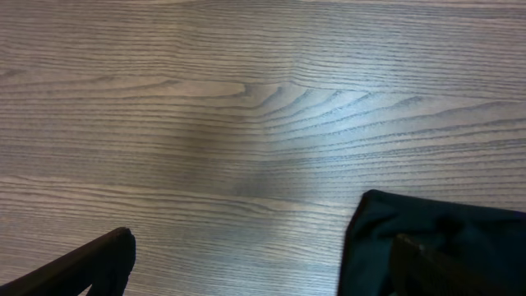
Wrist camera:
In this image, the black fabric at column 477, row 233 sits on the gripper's right.
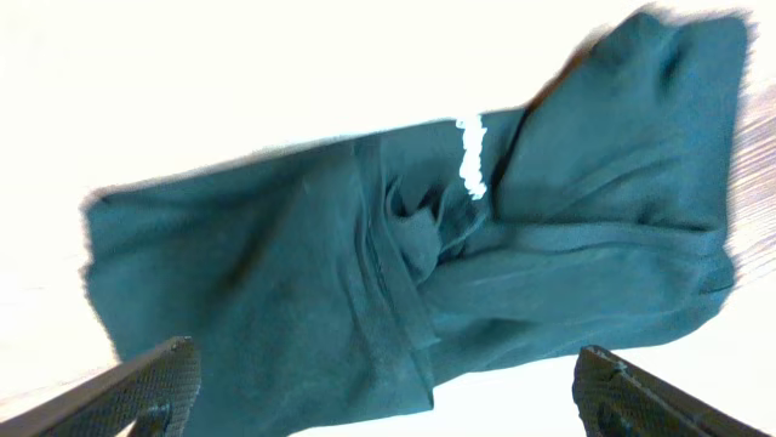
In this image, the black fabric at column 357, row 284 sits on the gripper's left.
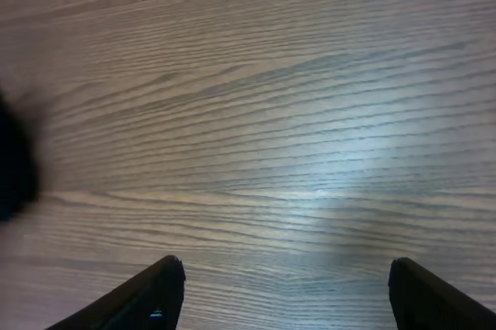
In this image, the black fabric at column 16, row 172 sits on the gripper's left.
